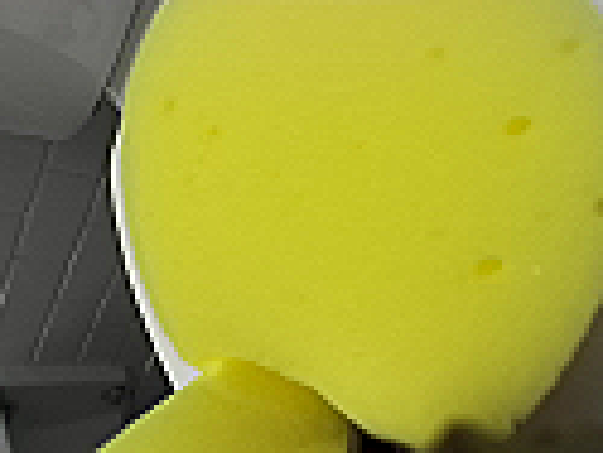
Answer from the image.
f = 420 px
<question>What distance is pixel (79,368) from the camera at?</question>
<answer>0.884 m</answer>
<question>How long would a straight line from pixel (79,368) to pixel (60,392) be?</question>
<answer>0.054 m</answer>
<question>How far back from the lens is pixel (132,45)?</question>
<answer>0.416 m</answer>
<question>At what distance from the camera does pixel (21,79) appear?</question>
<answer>0.389 m</answer>
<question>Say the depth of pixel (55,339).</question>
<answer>0.824 m</answer>
